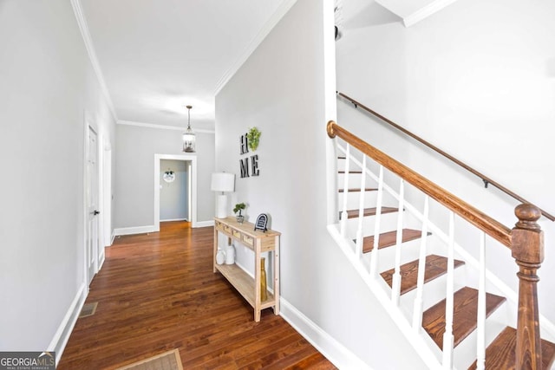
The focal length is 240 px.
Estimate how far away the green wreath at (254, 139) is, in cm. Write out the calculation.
Edges: (253, 126), (253, 151)
Real span ≈ 28.9 cm
Span in pixels = 151 - 126 = 25 px
Depth = focal length · real span / span in pixels = 240 · 28.9 / 25 = 277.4 cm
